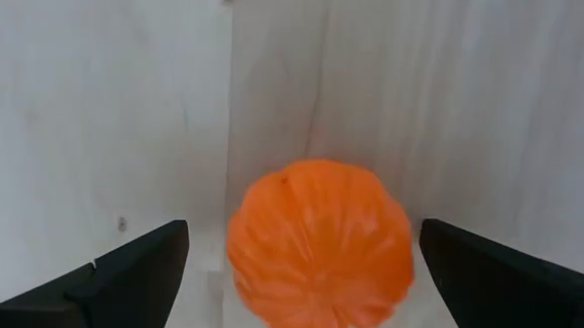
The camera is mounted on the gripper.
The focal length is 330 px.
Report fingertip-to-round orange toy fruit range.
(A) 0.013 m
(B) 0.028 m
(C) 0.061 m
(D) 0.131 m

B

